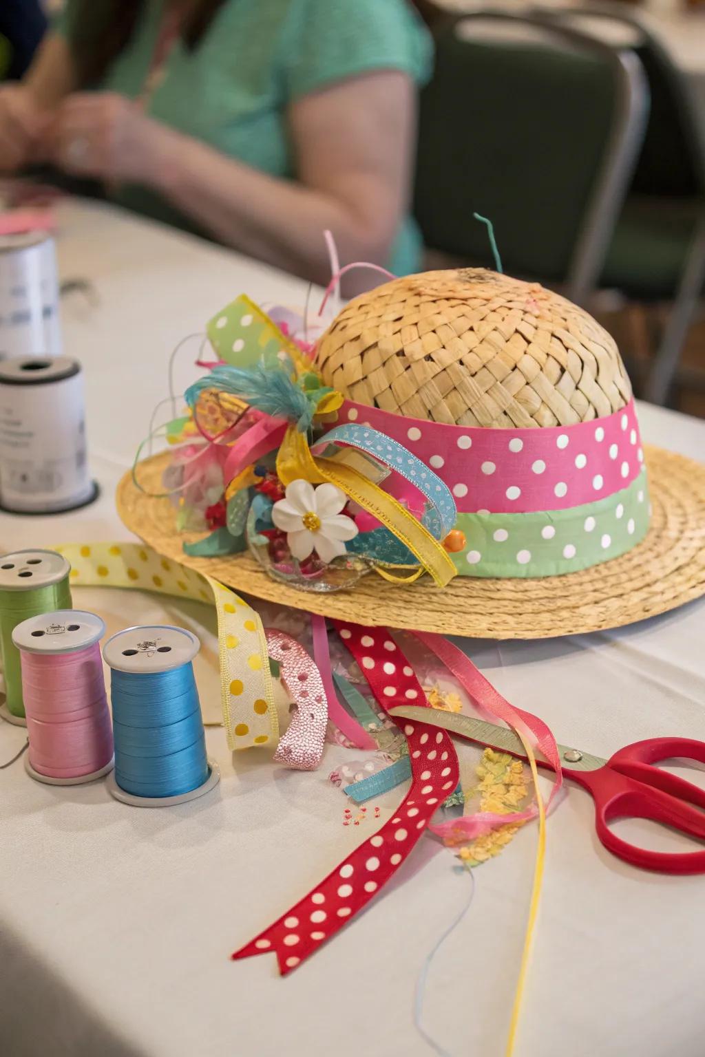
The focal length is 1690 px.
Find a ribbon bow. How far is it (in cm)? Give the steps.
Position in the image: (336, 464)
Edges: (209, 333), (454, 572)
Size in pixels = √((454 - 209)² + (572 - 333)²) = 342 px
Physical size ≈ 19.9 cm
Depth = focal length · physical size / size in pixels = 1690 · 19.9 / 342 = 98.3 cm
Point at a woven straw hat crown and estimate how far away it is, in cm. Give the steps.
Position in the image: (475, 353)
Edges: (323, 336), (625, 372)
Size in pixels = √((625 - 323)² + (372 - 336)²) = 304 px
Physical size ≈ 17.7 cm
Depth = focal length · physical size / size in pixels = 1690 · 17.7 / 304 = 98.4 cm
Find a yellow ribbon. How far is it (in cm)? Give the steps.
Position in the image: (231, 628)
Edges: (71, 543), (278, 721)
Size in pixels = √((278 - 71)² + (721 - 543)²) = 273 px
Physical size ≈ 14.8 cm
Depth = focal length · physical size / size in pixels = 1690 · 14.8 / 273 = 91.6 cm
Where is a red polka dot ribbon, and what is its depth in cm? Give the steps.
Position in the image: (391, 834)
Edges: (283, 974), (416, 678)
Size in pixels = √((416 - 283)² + (974 - 678)²) = 325 px
Physical size ≈ 15.9 cm
Depth = focal length · physical size / size in pixels = 1690 · 15.9 / 325 = 82.7 cm
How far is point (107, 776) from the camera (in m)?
0.876
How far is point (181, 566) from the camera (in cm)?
99.9
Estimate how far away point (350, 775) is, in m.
0.880
